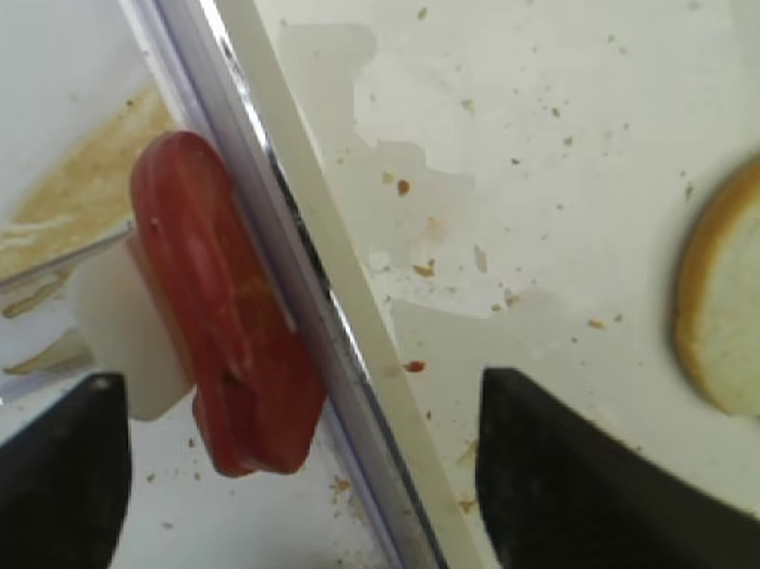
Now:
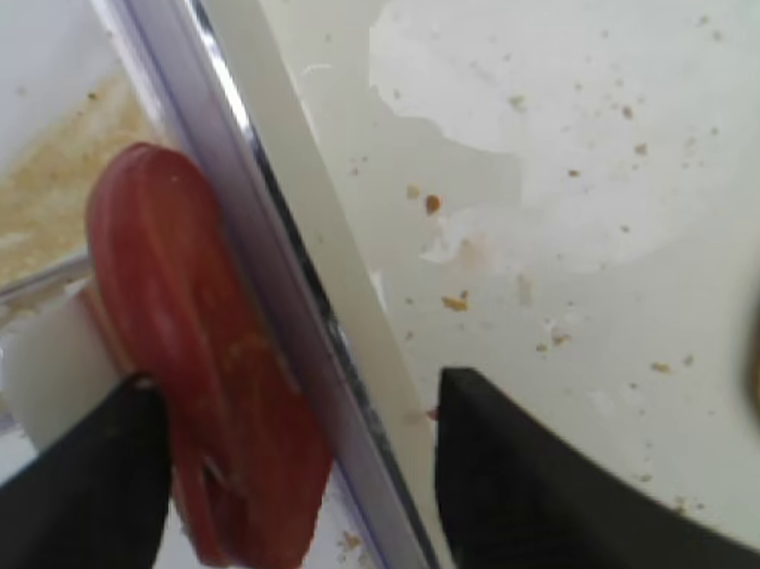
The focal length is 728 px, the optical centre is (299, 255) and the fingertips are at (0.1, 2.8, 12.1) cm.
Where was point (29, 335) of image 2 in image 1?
[91, 272]
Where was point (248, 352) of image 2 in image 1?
[255, 292]
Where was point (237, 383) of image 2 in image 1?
[247, 314]
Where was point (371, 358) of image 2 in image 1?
[356, 316]
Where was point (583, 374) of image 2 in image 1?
[531, 330]
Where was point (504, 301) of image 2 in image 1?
[464, 268]
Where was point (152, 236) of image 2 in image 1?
[187, 186]
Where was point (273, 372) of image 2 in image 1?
[274, 312]
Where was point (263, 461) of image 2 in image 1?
[269, 374]
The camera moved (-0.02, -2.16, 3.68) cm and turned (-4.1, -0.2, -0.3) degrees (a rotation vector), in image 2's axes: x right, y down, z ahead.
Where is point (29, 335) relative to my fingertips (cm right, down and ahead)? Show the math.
Same point in image 1: (91, 272)
Lens distortion: small
Without the rotation = (91, 272) rotated by (4.1, 0.2, 0.3) degrees = (94, 219)
Disparity in y = 219 - 335 = -116 px
Pixels from centre = 219 - 255 = -36 px
Depth = (focal length × move down - pixels from centre × move ahead) / disparity = (728 × (-2.16) - (-36) × 3.68) / (-116) = (-1572.48 - (-132.48)) / (-116) = -1440 / (-116) = 12.4 cm
Right of the camera = (x - centre x) × depth / focal length = (29 - 299) × 12.4 / 728 = -4.6 cm
Down from the camera = (y - centre y) × depth / focal length = (335 - 255) × 12.4 / 728 = 1.4 cm
From the fingertips = (right, down, depth) - fingertips = (-4.6, 1.4, 12.4) - (0.1, 2.8, 12.1) = (-4.7, -1.4, 0.3) cm
Between the fingers? maybe
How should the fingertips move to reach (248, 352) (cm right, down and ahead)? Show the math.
Same point in image 1: (255, 292)
Lens distortion: small
Without the rotation = (255, 292) rotated by (4.1, 0.2, 0.3) degrees = (258, 240)
Disparity in y = 240 - 352 = -112 px
Pixels from centre = 240 - 255 = -15 px
Depth = (focal length × move down - pixels from centre × move ahead) / disparity = (728 × (-2.16) - (-15) × 3.68) / (-112) = (-1572.48 - (-55.2)) / (-112) = -1517.28 / (-112) = 13.5 cm
Right of the camera = (x - centre x) × depth / focal length = (248 - 299) × 13.5 / 728 = -0.9 cm
Down from the camera = (y - centre y) × depth / focal length = (352 - 255) × 13.5 / 728 = 1.8 cm
From the fingertips = (right, down, depth) - fingertips = (-0.9, 1.8, 13.5) - (0.1, 2.8, 12.1) = (-1.0, -1.0, 1.4) cm
Between the fingers? no
